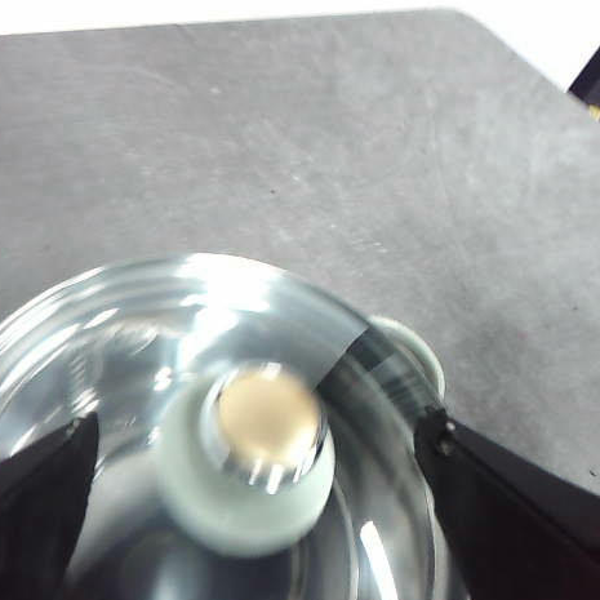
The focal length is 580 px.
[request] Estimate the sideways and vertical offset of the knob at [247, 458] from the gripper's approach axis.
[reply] left by 0.4 cm / down by 4.6 cm
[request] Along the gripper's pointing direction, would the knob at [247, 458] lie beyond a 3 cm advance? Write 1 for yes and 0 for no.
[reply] 1
